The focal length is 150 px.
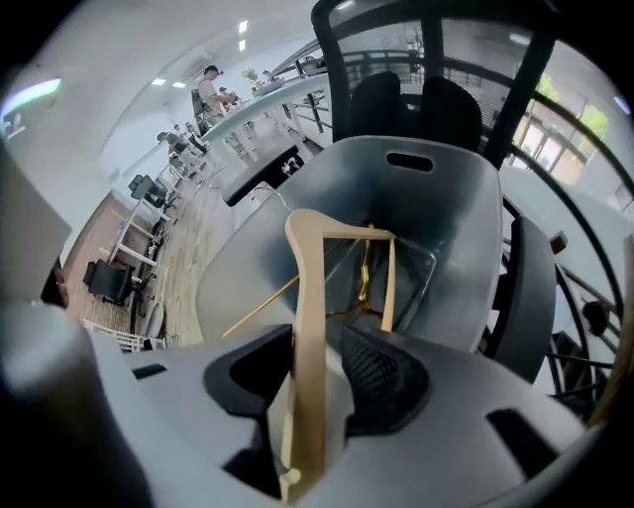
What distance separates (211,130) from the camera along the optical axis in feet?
1.777

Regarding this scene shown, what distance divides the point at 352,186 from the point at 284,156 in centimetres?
20.1

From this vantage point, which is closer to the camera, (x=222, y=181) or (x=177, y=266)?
(x=177, y=266)

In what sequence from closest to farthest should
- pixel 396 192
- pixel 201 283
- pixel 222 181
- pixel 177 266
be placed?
1. pixel 201 283
2. pixel 396 192
3. pixel 177 266
4. pixel 222 181

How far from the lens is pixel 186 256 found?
4.666 ft

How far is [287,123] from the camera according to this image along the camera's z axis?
6.904 ft

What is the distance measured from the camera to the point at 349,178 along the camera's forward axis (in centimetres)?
27.2

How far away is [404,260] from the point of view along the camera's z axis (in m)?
0.309

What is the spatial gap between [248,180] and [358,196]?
0.262 meters

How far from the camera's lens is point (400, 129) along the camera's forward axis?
252mm

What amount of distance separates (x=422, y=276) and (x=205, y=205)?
2.504 m

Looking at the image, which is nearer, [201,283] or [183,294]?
[201,283]

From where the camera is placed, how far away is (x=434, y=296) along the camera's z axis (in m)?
0.236

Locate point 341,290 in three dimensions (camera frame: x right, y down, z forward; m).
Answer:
(0.058, 0.091, 0.335)

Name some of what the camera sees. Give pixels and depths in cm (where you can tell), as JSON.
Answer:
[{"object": "dark grey container", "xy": [436, 164], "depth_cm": 16.7}, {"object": "gold-coloured metal hanger", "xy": [365, 273]}, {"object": "wooden clothes hanger", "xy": [307, 298]}]

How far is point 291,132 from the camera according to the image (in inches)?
78.84

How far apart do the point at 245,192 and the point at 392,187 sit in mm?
328

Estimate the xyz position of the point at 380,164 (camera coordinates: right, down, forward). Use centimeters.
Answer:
(11.7, -15.7, 23.5)
